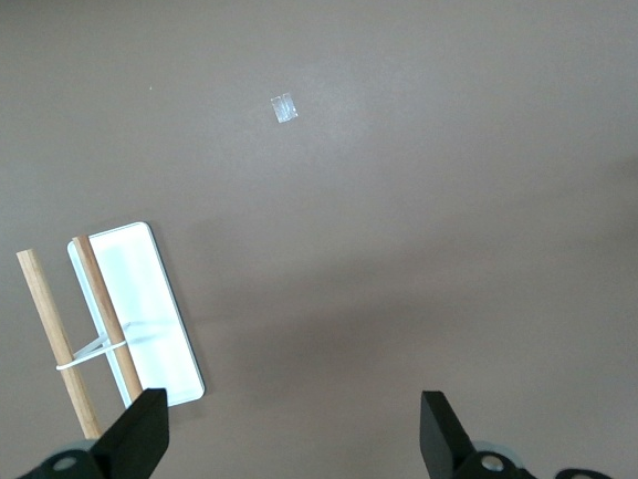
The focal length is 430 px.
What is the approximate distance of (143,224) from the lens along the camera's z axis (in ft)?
1.75

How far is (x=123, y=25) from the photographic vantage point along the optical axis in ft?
1.65

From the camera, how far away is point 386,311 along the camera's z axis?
1.784ft

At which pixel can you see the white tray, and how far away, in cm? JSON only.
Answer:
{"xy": [143, 310], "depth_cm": 54.8}

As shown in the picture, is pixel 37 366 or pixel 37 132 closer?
pixel 37 132

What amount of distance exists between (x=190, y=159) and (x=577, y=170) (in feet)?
1.54

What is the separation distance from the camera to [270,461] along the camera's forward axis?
57.7 cm

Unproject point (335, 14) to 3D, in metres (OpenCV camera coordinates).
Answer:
(0.019, -0.262, 0.496)

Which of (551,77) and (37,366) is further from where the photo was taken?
(37,366)

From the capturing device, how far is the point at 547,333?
0.54m

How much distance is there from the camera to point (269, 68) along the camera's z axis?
1.660ft

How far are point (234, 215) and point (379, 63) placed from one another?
25.1 centimetres

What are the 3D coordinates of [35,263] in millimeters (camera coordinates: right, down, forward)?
(-276, 24, 417)

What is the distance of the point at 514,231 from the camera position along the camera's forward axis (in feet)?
1.72

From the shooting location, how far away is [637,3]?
485mm

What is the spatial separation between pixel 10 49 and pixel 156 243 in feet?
0.94

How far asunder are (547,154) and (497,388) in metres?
0.30
